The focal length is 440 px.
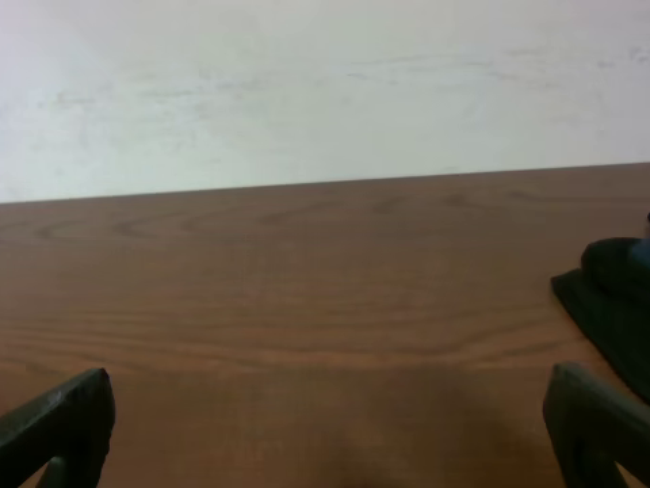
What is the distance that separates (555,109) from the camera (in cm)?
52.2

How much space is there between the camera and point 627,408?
0.073m

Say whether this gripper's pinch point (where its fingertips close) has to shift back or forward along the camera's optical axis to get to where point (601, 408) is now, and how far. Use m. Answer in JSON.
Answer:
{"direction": "back", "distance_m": 0.020}

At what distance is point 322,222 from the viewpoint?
1.654 feet

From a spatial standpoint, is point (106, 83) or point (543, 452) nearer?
point (543, 452)

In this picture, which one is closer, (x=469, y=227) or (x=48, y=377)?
(x=48, y=377)

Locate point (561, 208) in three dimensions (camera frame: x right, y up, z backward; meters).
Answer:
(0.256, 0.039, -0.474)

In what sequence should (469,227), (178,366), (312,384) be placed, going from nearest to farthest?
(312,384)
(178,366)
(469,227)

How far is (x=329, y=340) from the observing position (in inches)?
13.55

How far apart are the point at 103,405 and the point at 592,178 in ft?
1.892

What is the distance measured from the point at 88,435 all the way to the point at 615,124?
62.0cm

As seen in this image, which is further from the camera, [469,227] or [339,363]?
[469,227]

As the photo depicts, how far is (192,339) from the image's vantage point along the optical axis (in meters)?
0.363

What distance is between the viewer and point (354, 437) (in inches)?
10.66

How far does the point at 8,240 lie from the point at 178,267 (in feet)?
0.898

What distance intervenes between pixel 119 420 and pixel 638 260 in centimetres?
40.7

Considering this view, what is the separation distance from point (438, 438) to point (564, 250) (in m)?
0.241

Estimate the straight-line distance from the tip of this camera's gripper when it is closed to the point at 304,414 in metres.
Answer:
0.209

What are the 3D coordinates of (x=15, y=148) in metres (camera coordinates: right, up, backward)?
(-0.437, 0.135, -0.614)

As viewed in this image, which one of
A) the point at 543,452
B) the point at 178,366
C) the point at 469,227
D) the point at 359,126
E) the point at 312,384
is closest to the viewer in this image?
the point at 543,452

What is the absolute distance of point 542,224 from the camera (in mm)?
452

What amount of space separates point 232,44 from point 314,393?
0.415m

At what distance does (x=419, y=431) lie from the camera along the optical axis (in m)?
0.270

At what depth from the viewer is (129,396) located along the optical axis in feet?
1.042

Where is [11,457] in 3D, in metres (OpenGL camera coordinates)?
(-0.049, -0.033, -0.068)

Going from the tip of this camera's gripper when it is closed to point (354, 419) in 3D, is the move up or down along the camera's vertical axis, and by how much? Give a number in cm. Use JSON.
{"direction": "down", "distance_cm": 7.8}

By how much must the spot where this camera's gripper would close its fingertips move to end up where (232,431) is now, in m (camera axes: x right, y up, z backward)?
(-0.060, -0.087, -0.189)
